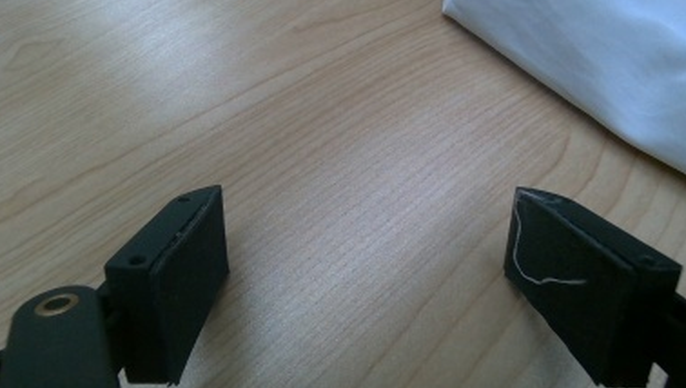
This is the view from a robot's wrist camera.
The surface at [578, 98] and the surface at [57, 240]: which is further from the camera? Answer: The surface at [578, 98].
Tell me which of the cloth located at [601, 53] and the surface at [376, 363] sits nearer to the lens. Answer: The surface at [376, 363].
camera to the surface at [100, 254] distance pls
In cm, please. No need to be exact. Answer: 10 cm.
